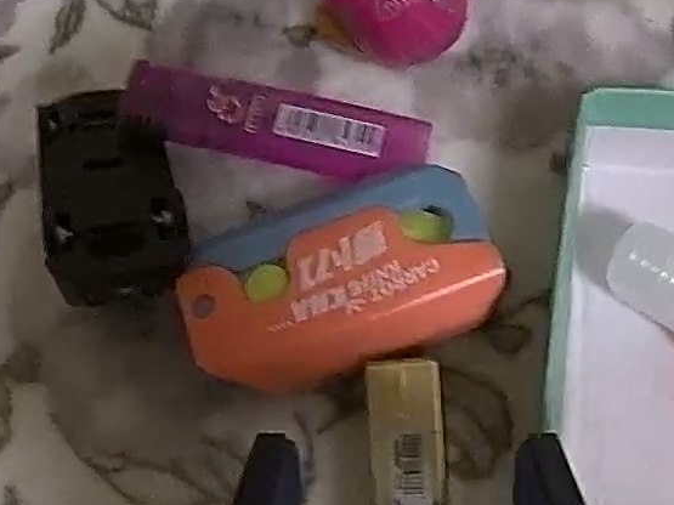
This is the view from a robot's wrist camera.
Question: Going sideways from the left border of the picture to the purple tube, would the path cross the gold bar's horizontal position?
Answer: No.

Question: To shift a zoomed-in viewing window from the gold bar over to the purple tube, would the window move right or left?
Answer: Left.

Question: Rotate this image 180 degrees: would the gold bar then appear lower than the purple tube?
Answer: No.

